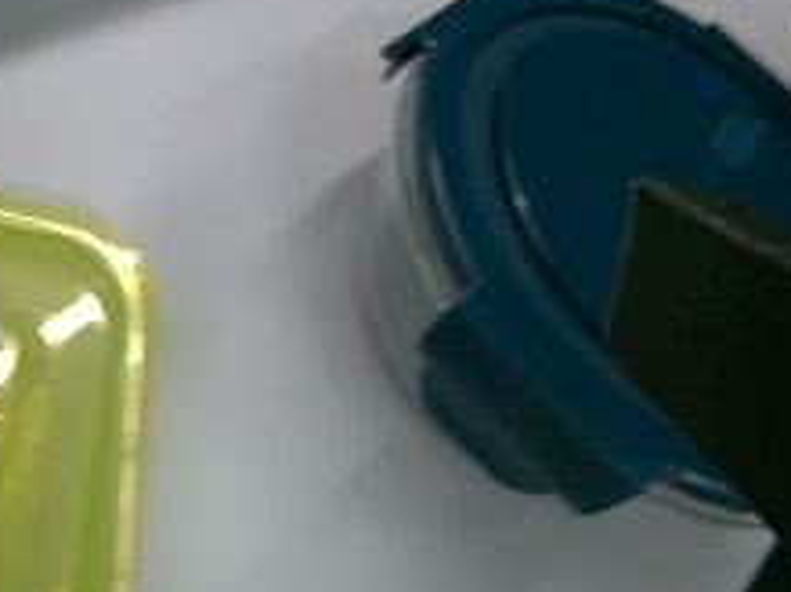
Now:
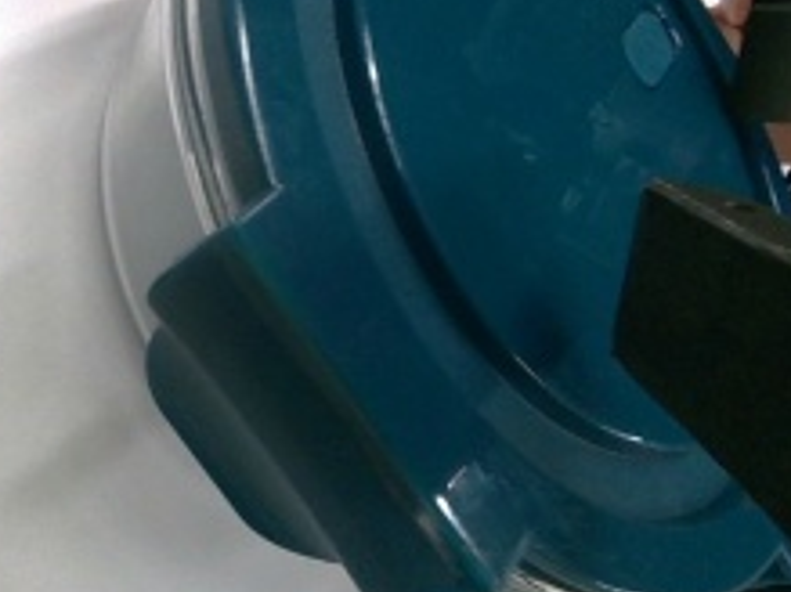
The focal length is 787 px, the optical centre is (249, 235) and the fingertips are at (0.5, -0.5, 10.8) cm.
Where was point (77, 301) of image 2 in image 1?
[359, 368]
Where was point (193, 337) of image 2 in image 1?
[448, 366]
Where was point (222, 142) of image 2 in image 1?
[442, 255]
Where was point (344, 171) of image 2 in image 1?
[516, 269]
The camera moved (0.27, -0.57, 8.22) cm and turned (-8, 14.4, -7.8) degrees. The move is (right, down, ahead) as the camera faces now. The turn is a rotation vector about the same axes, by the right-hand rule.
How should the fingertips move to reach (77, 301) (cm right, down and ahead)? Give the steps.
Match in image 1: (359, 368)
Lens distortion: small
With the camera's turn undone = (359, 368) rotated by (8, -14.4, 7.8) degrees = (149, 257)
Disparity in x = 149 - 77 = 72 px
Pixels from centre = 149 - 249 = -100 px
Depth = (focal length × move right - pixels from centre × move ahead) / disparity = (787 × 0.27 - (-100) × 8.22) / 72 = (212.49 - (-822)) / 72 = 1034.49 / 72 = 14.4 cm
Right of the camera = (x - centre x) × depth / focal length = (77 - 249) × 14.4 / 787 = -3.1 cm
Down from the camera = (y - centre y) × depth / focal length = (301 - 235) × 14.4 / 787 = 1.2 cm
Offset = (right, down, depth) - fingertips = (-3.1, 1.2, 14.4) - (0.5, -0.5, 10.8) = (-3.6, 1.7, 3.6) cm
Would closing now pinch that exact spot? no
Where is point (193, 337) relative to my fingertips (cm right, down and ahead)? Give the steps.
Match in image 1: (448, 366)
Lens distortion: small
With the camera's turn undone = (448, 366) rotated by (8, -14.4, 7.8) degrees = (234, 264)
Disparity in y = 264 - 337 = -73 px
Pixels from centre = 264 - 235 = 29 px
Depth = (focal length × move down - pixels from centre × move ahead) / disparity = (787 × (-0.57) - 29 × 8.22) / (-73) = (-448.59 - 238.38) / (-73) = -686.97 / (-73) = 9.4 cm
Right of the camera = (x - centre x) × depth / focal length = (193 - 249) × 9.4 / 787 = -0.7 cm
Down from the camera = (y - centre y) × depth / focal length = (337 - 235) × 9.4 / 787 = 1.2 cm
Offset = (right, down, depth) - fingertips = (-0.7, 1.2, 9.4) - (0.5, -0.5, 10.8) = (-1.2, 1.7, -1.4) cm
Would closing now pinch that exact spot? maybe
